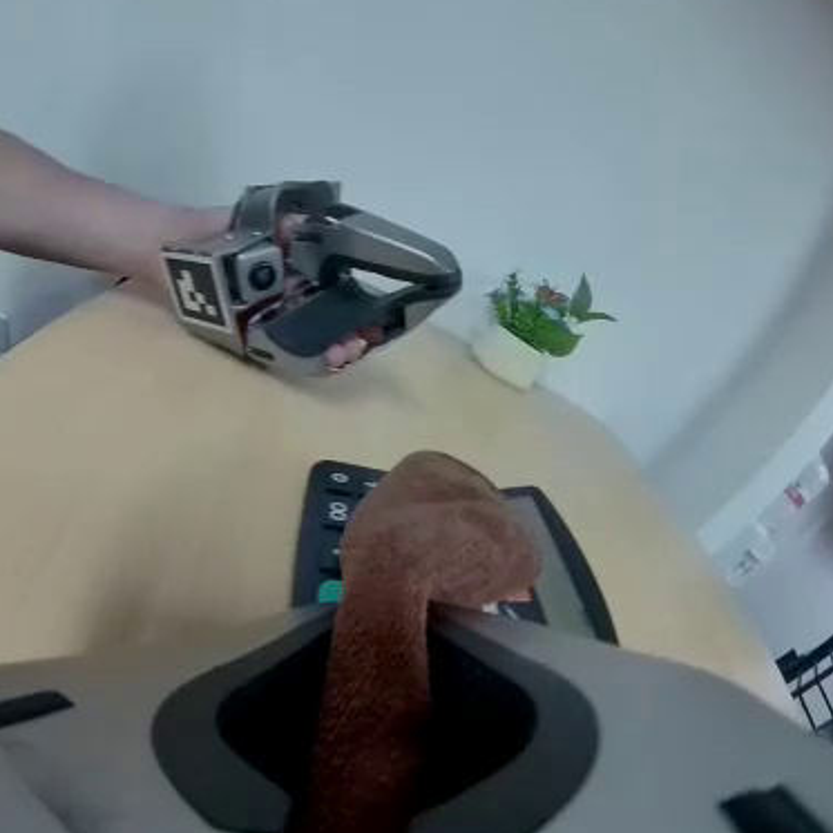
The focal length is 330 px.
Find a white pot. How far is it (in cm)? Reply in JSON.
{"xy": [516, 362], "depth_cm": 55.6}
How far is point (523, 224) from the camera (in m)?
0.553
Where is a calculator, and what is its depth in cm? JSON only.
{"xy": [566, 601], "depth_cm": 15.0}
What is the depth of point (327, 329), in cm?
20.7
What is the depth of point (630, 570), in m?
0.304
